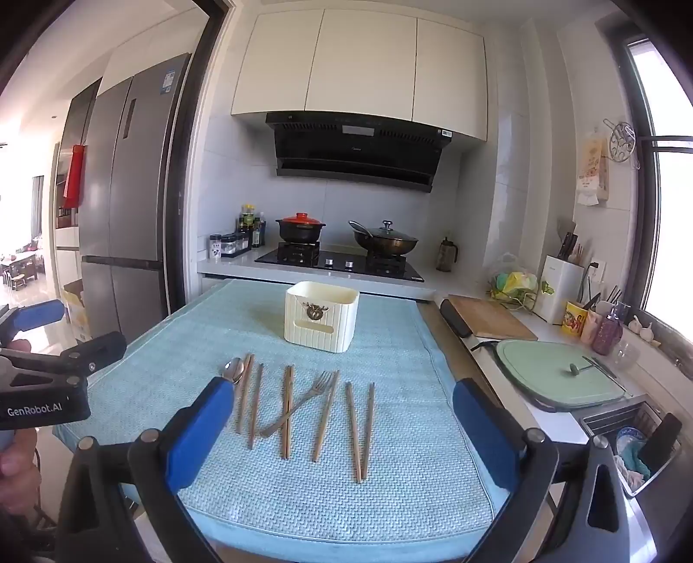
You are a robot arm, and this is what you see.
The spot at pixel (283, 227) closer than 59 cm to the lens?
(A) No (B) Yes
A
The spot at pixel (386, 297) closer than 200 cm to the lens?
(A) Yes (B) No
A
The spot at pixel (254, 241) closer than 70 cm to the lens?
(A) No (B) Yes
A
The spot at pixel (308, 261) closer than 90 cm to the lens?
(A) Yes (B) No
B
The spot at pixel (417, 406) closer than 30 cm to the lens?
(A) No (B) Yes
A
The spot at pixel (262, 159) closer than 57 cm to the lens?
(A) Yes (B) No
B
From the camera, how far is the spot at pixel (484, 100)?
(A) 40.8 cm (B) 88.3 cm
B
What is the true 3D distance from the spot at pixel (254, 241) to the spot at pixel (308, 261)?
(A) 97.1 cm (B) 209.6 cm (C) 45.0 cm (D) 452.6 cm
C
